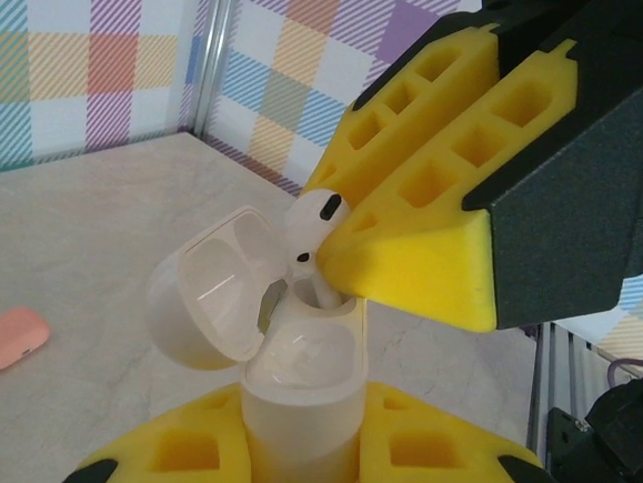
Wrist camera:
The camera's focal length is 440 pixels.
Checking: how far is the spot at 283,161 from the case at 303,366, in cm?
It comes to 80.0 cm.

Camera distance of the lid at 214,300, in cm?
7.4 cm, roughly.

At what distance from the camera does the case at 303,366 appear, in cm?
Close to 7.1 cm.

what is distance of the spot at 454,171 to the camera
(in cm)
8.5 cm from the camera.

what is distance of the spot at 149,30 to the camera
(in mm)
I'd say 676 mm.

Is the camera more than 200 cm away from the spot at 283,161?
No.

